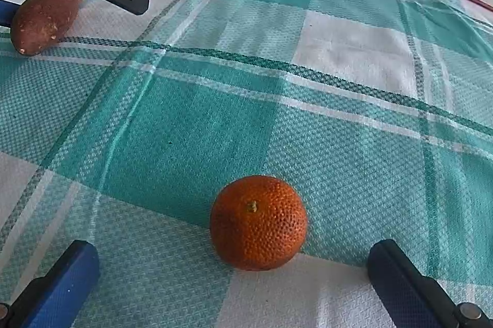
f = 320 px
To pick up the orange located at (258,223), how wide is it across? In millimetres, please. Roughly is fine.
Something like 31 millimeters.
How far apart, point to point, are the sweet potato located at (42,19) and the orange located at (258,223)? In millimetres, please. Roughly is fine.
Just about 186 millimeters.
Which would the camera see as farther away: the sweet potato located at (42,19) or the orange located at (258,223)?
the sweet potato
